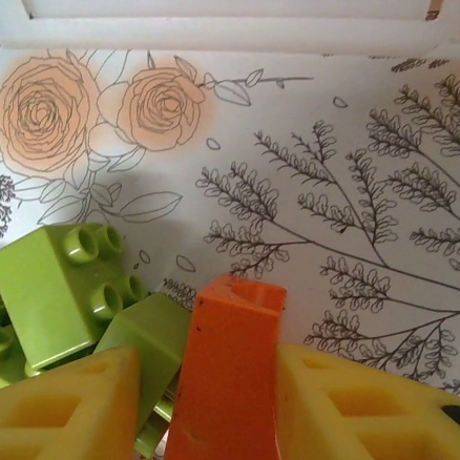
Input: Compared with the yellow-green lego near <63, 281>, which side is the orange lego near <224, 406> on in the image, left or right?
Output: Right.
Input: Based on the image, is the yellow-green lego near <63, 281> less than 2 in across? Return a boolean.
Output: True
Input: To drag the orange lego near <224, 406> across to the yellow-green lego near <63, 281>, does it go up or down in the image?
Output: Up.
